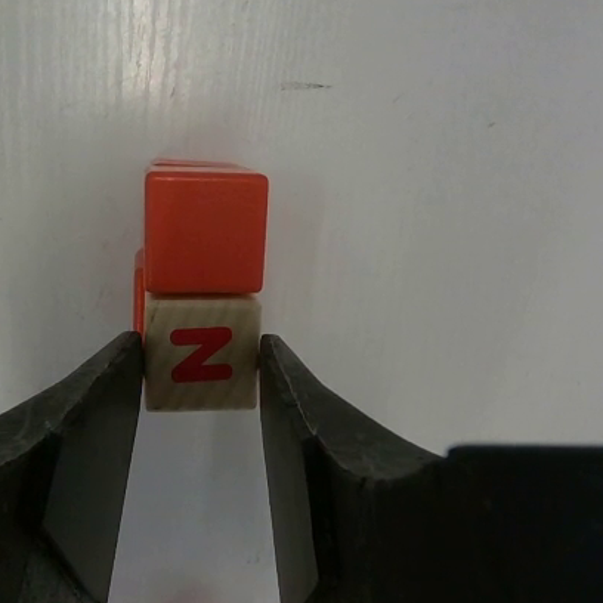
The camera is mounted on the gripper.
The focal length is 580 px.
**Question:** Does hugging the left side of the frame give more or less clearance from the red-orange block seen at <206, 209> than hugging the right side?
**Answer:** less

**Question:** The red-orange block seen at <206, 209> would end up on which side, right or left, if the picture were turned through 360°?
**Answer:** left

**Question:** Suppose the picture is drawn on a screen starting at its bottom row. Which shows up first, the pale tan wooden block seen at <203, 339> or the red-orange block seen at <206, 209>?
**Answer:** the pale tan wooden block

**Question:** Which image half, left or right, should the arm drop a lid in so it shares a side with the pale tan wooden block seen at <203, 339>?
**Answer:** left

